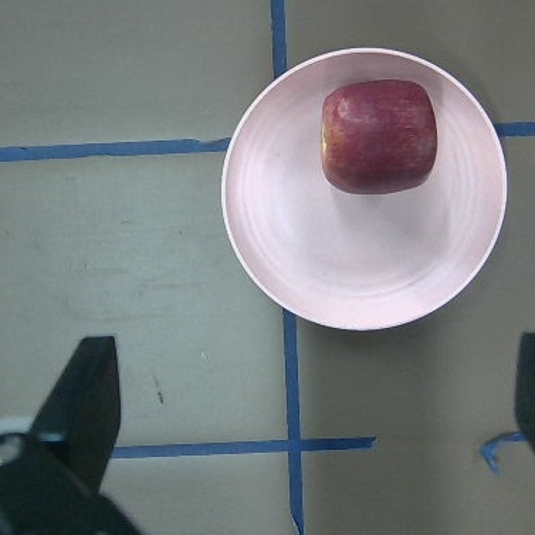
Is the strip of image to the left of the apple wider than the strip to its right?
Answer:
yes
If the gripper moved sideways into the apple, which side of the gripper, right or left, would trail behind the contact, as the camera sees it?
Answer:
left
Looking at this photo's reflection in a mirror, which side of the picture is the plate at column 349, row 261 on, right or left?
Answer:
left
